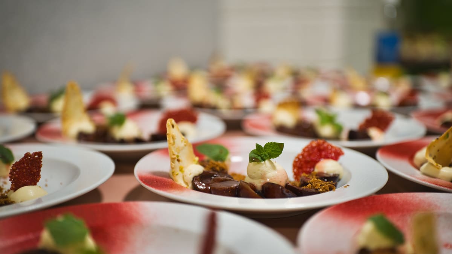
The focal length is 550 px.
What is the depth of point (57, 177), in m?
0.640
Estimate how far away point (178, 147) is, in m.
0.619
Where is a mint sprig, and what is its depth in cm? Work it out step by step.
Pixel: (67, 230)
Edges: (45, 227), (87, 233)
Apparent span = sqrt((87 - 45)^2 + (233 - 227)^2) = 42 px
Actual span: about 3.5 cm
Depth = focal length * actual span / apparent span = 550 * 3.5 / 42 = 45.8 cm
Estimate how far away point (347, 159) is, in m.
0.660
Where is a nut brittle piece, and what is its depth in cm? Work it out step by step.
Pixel: (179, 152)
Edges: (171, 118), (185, 186)
Apparent span = sqrt((185 - 171)^2 + (186 - 118)^2) = 69 px
Actual span: about 7.8 cm
Depth = focal length * actual span / apparent span = 550 * 7.8 / 69 = 62.2 cm
